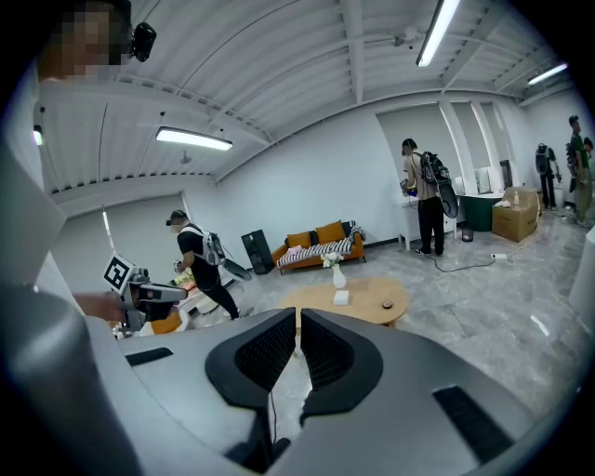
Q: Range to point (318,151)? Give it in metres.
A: 2.37
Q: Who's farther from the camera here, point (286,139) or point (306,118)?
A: point (286,139)
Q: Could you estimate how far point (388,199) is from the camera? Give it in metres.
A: 2.22
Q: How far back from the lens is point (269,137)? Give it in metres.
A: 2.37
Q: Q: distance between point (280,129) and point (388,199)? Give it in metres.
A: 2.43
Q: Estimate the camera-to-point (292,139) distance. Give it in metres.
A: 2.45
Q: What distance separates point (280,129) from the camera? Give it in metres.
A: 2.33
